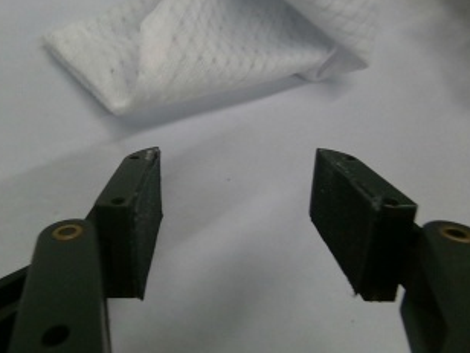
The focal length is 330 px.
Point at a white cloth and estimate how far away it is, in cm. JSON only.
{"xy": [194, 42], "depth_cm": 13.0}
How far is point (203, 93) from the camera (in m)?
0.136
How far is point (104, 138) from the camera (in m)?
0.123
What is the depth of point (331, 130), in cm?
16.6
